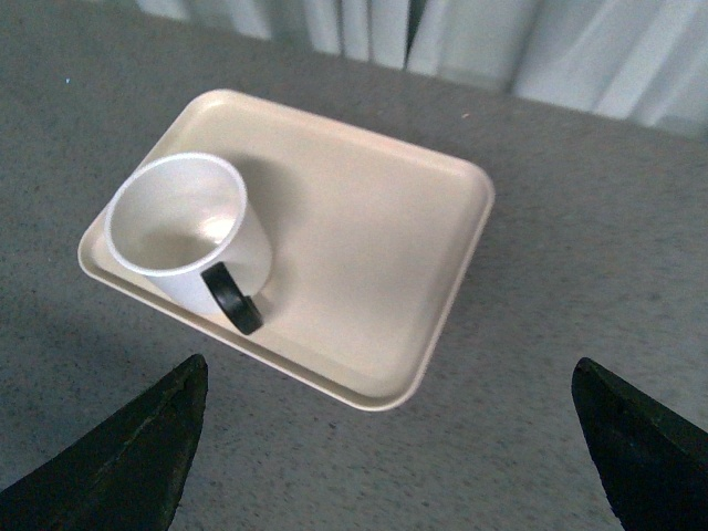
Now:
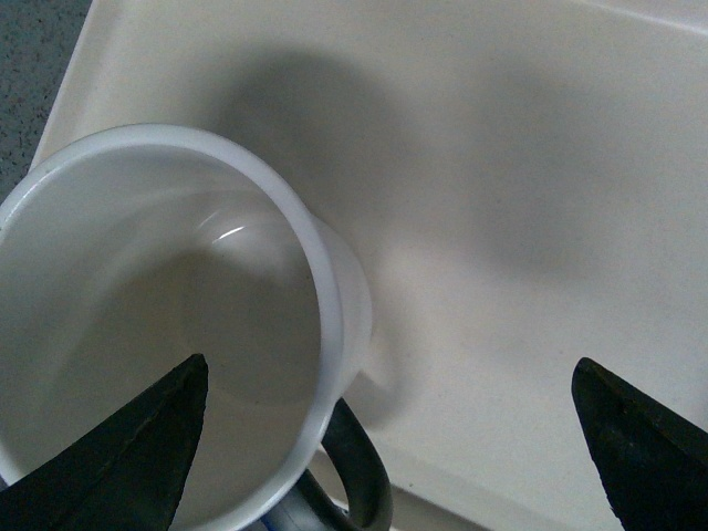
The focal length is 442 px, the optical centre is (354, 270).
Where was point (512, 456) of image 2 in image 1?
[328, 334]
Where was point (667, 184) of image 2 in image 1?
[407, 227]
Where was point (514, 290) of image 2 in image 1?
[338, 264]
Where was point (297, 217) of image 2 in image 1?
[240, 183]
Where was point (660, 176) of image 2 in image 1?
[404, 224]
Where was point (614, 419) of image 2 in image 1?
on the gripper
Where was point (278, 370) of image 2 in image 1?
hidden
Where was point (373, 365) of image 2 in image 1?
[269, 292]
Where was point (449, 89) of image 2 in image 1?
[322, 186]
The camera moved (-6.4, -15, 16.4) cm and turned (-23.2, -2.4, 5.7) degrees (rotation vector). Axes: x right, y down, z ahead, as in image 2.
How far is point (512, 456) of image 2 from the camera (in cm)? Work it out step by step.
Match in image 1: (328, 334)
Lens distortion: small
With the camera's turn undone = (328, 334) rotated by (23.2, 2.4, -5.7) degrees = (344, 154)
Parallax in y = 154 - 456 = -302 px
Pixels from centre = 154 - 270 = -116 px
Depth = (focal length * move down - pixels from centre * move ahead) / parallax = (442 * (-15) - (-116) * 16.4) / (-302) = (-6630 - (-1902.4)) / (-302) = -4727.6 / (-302) = 15.7 cm
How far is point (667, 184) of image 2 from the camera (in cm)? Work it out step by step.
Match in image 1: (407, 227)
Lens distortion: small
With the camera's turn undone = (407, 227) rotated by (23.2, 2.4, -5.7) degrees = (420, 20)
Parallax in x = 420 - 667 = -247 px
Pixels from centre = 420 - 354 = 66 px
Depth = (focal length * move right - pixels from centre * move ahead) / parallax = (442 * (-6.4) - 66 * 16.4) / (-247) = (-2828.8 - 1082.4) / (-247) = -3911.2 / (-247) = 15.8 cm
